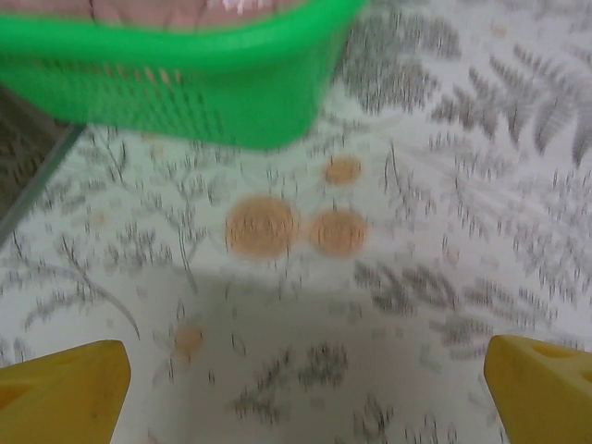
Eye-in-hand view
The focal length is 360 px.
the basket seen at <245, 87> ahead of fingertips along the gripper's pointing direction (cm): 9.2
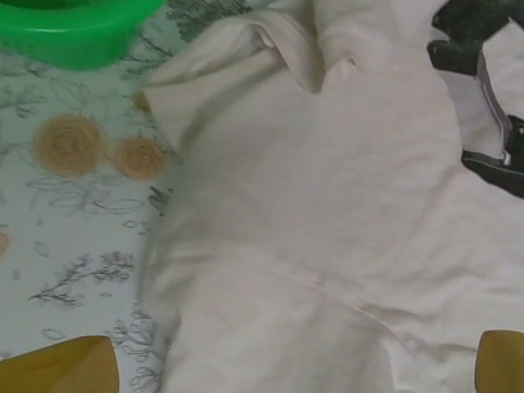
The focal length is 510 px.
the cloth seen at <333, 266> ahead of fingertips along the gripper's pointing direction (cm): 17.6
